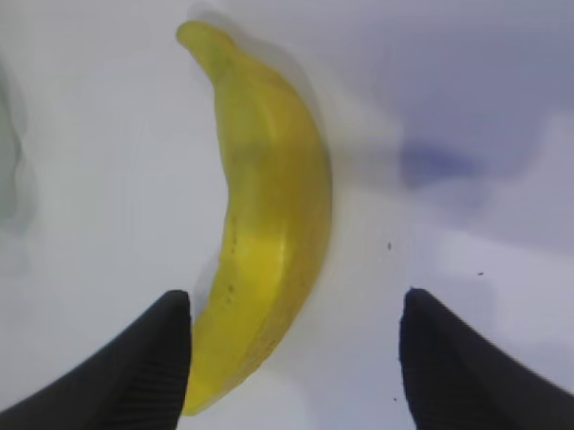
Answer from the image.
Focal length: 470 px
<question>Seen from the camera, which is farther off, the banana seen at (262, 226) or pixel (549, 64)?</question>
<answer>banana seen at (262, 226)</answer>
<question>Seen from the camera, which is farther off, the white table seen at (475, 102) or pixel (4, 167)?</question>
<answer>pixel (4, 167)</answer>
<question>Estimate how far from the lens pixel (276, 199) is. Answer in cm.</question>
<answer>15.5</answer>
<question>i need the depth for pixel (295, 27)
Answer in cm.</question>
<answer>16.6</answer>
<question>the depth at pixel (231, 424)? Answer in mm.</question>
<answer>268</answer>
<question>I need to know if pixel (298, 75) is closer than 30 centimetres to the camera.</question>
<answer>yes</answer>
